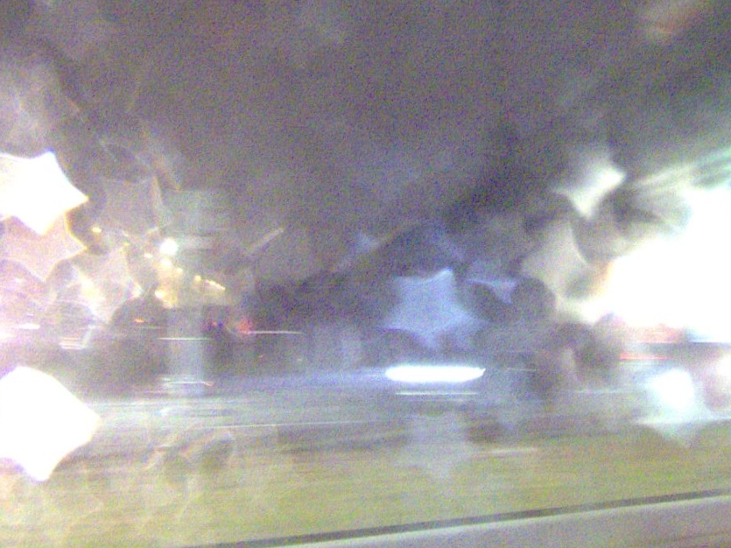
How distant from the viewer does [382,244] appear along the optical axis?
211 ft

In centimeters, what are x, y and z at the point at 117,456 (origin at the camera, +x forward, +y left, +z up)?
(750, 201, -146)

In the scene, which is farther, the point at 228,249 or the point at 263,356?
the point at 228,249

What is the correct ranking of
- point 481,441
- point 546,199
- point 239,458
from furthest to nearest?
point 546,199, point 481,441, point 239,458

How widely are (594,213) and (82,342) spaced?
17586 millimetres

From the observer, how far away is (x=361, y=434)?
8.31 m

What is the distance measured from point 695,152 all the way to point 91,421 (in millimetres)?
14131

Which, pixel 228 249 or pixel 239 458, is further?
pixel 228 249

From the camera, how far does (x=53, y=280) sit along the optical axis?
7250 centimetres

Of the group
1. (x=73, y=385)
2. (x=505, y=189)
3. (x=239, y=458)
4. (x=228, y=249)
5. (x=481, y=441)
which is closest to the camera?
(x=239, y=458)

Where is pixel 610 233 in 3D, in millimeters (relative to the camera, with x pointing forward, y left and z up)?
(26673, -7788, 1259)

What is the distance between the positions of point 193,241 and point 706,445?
10140mm

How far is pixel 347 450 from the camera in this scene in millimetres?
7967

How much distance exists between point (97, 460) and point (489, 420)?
3.72 meters

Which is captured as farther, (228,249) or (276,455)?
(228,249)

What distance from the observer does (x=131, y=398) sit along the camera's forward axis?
1328 centimetres

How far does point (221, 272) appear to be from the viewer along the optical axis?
54.9m

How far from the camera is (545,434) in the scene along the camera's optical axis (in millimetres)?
8899

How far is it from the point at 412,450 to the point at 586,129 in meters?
17.7

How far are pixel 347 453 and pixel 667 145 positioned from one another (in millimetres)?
15363

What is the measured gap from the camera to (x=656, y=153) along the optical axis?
2114 cm

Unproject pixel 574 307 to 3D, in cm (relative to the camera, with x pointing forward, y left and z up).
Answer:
(2628, -653, -99)

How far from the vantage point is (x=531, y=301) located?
7187 centimetres
